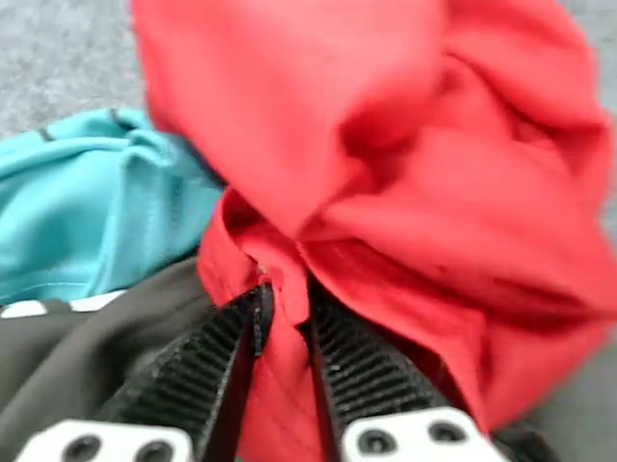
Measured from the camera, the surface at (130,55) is 215 mm away.
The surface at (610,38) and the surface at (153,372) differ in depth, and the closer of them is the surface at (153,372).
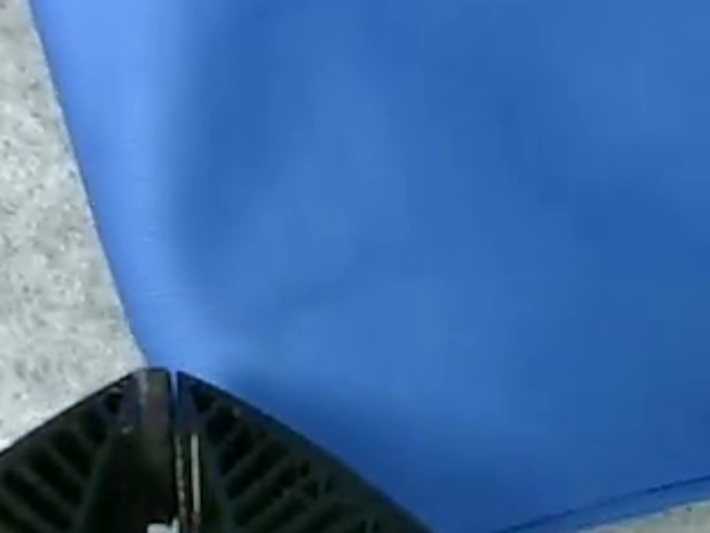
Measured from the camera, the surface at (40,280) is 163 mm away.
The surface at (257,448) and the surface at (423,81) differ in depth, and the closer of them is the surface at (257,448).
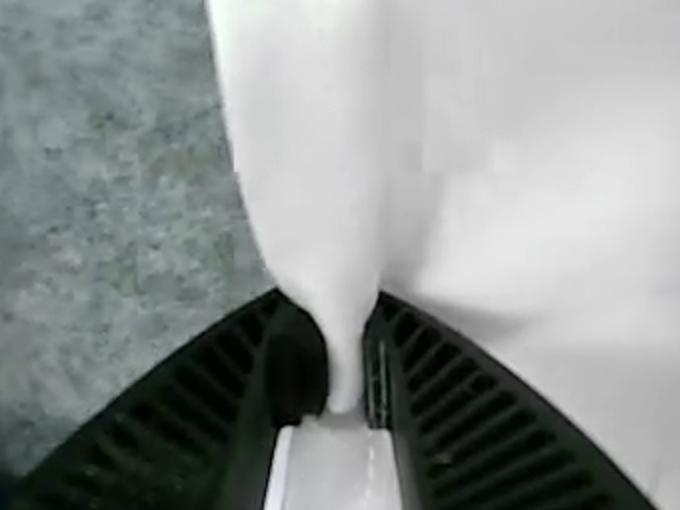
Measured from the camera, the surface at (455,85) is 112 mm away.
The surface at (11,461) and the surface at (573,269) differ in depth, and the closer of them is the surface at (573,269).
